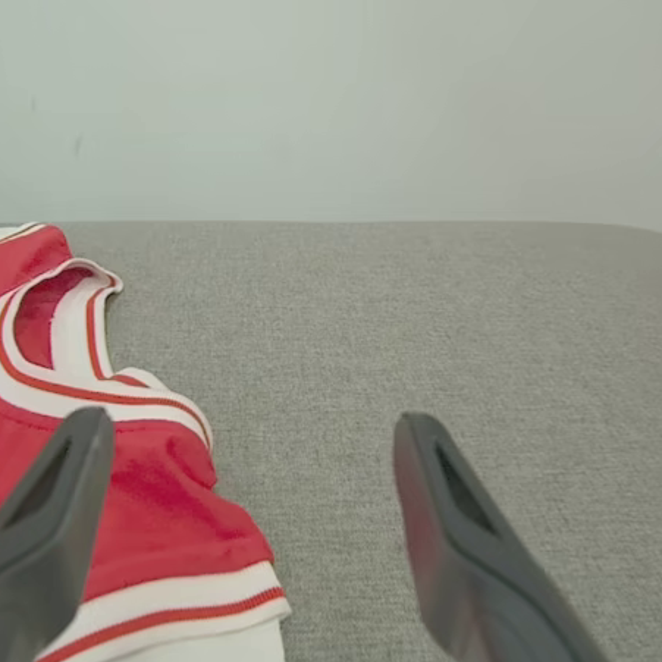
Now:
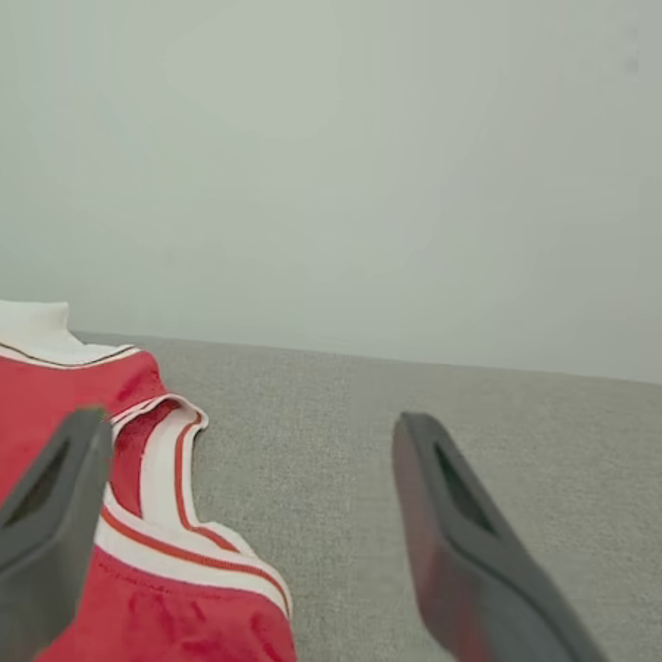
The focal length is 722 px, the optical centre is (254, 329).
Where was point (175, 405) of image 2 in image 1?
[86, 272]
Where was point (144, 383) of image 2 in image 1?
[52, 255]
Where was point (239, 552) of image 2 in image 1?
[153, 388]
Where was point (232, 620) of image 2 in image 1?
[148, 447]
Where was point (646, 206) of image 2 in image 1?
[561, 49]
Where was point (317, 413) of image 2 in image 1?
[237, 269]
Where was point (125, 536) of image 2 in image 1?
[36, 388]
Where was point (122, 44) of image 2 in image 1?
out of view
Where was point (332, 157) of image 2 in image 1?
[238, 22]
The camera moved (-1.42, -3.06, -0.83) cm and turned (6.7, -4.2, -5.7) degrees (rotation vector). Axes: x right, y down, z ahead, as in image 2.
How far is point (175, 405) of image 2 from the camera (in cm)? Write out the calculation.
Same point in image 1: (86, 272)
Lens distortion: small
Without the rotation = (86, 272) rotated by (-6.7, 4.2, 5.7) degrees = (144, 343)
Shift in y = 343 - 405 = -62 px
Pixels from centre = 343 - 329 = 14 px
Depth = (focal length · move down - pixels from centre · move ahead) / shift = (722 · (-3.06) - 14 · (-0.83)) / (-62) = (-2209.32 - (-11.62)) / (-62) = -2197.7 / (-62) = 35.4 cm
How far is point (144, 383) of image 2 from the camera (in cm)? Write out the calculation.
Same point in image 1: (52, 255)
Lens distortion: small
Without the rotation = (52, 255) rotated by (-6.7, 4.2, 5.7) degrees = (113, 324)
Shift in y = 324 - 383 = -59 px
Pixels from centre = 324 - 329 = -5 px
Depth = (focal length · move down - pixels from centre · move ahead) / shift = (722 · (-3.06) - (-5) · (-0.83)) / (-59) = (-2209.32 - 4.15) / (-59) = -2213.47 / (-59) = 37.5 cm
